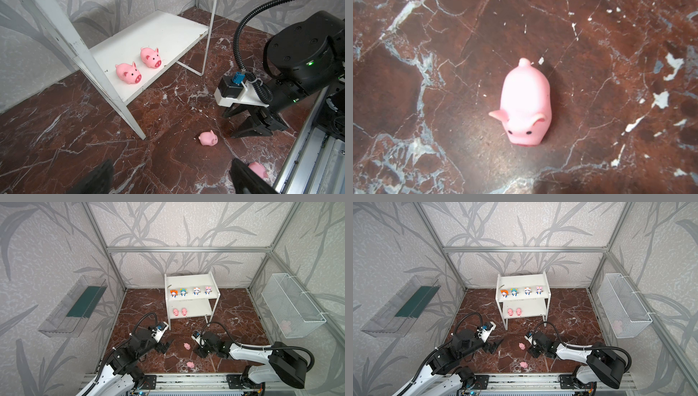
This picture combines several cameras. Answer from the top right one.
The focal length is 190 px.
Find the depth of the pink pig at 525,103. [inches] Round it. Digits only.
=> 4
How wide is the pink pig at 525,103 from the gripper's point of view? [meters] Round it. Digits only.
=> 0.03
